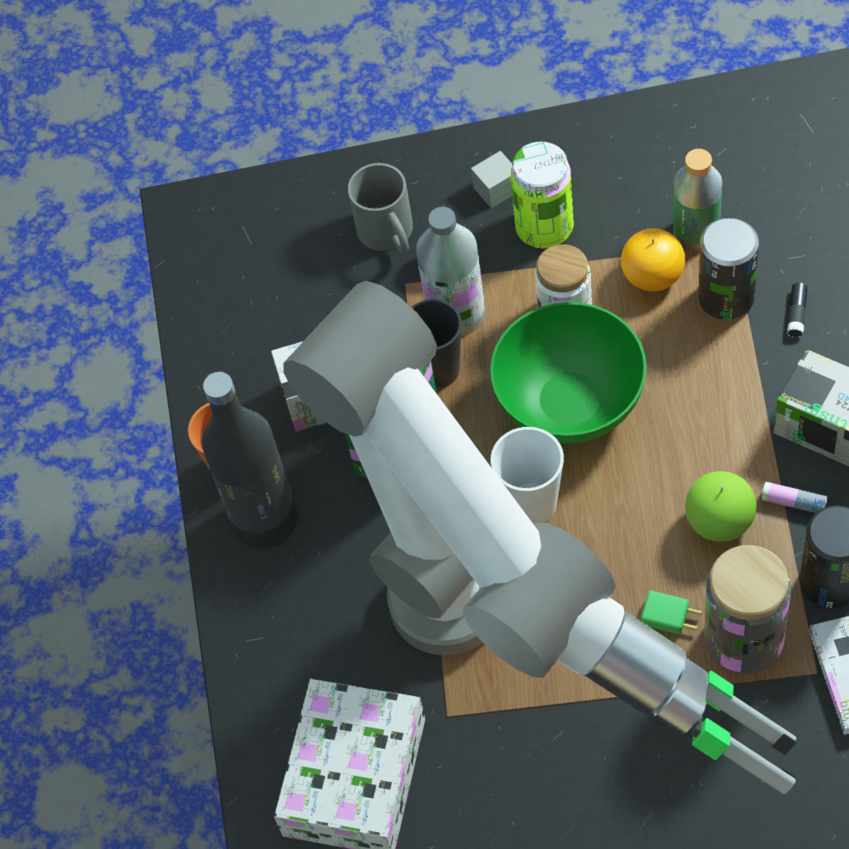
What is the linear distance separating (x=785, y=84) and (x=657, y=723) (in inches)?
34.35

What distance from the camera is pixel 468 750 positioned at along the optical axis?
225.8cm

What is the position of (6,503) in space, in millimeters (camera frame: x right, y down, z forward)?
(-653, 124, 3306)

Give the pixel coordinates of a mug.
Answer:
(380, 207)

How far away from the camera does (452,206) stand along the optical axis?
2.612 m

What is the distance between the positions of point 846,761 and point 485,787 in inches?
14.93

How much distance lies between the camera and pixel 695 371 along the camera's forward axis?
2462mm

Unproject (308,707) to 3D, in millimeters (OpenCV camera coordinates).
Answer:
(-122, 299, 2233)

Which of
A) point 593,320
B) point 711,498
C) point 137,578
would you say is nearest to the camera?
point 711,498

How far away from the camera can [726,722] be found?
2246 millimetres

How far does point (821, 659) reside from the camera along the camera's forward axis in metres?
2.264

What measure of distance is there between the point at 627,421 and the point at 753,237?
0.832 feet

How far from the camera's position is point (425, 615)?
2.301 metres

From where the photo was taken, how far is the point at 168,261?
2611 millimetres

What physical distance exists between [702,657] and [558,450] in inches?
10.73

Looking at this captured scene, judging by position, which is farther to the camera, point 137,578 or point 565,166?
point 137,578

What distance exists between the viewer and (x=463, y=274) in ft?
7.906

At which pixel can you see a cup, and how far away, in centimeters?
(530, 469), 238.4 centimeters
